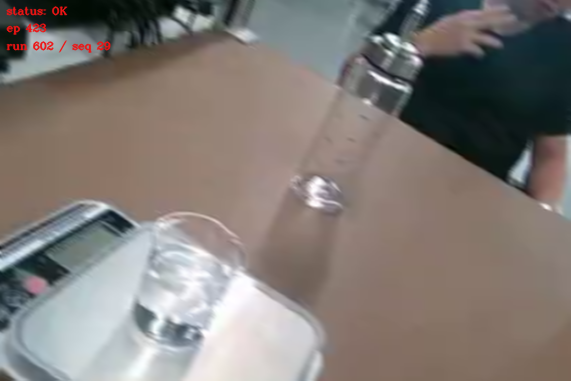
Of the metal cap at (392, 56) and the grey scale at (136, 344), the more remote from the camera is the metal cap.
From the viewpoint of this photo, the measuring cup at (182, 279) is 27.6 cm away.
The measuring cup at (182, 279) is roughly 4.3 cm across.
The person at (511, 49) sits 117.1 cm from the camera.
